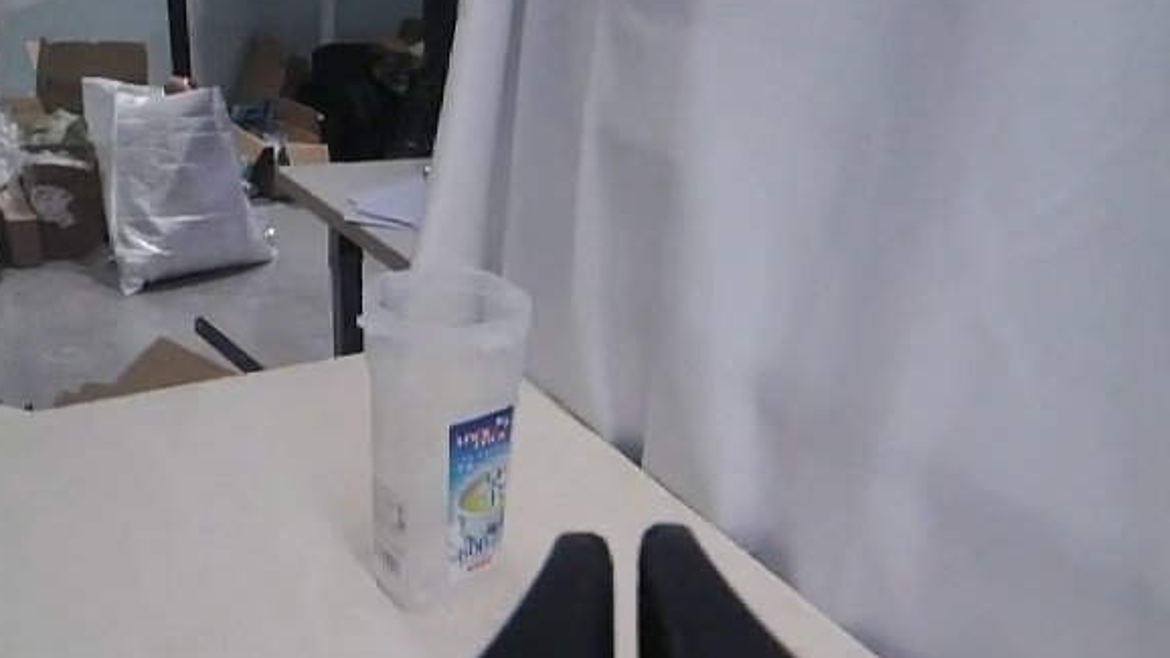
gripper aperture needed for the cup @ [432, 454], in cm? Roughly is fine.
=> roughly 7 centimeters
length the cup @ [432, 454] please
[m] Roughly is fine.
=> roughly 0.18 meters
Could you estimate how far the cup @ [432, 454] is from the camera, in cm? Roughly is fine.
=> roughly 50 centimeters
